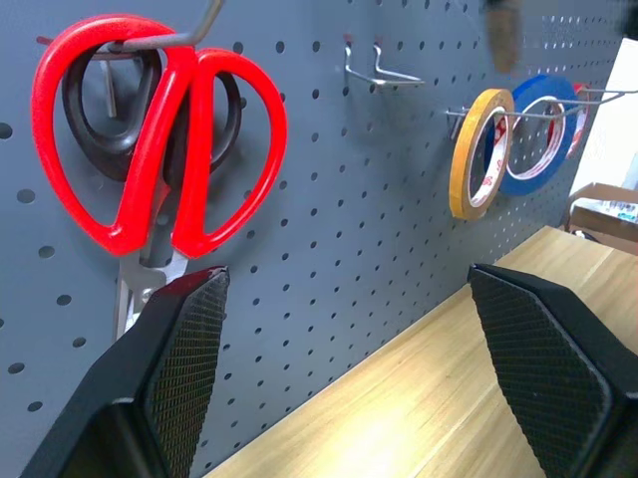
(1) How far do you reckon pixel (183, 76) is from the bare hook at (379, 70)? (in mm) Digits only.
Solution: 154
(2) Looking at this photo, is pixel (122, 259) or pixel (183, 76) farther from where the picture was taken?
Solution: pixel (122, 259)
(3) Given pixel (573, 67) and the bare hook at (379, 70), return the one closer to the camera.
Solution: bare hook at (379, 70)
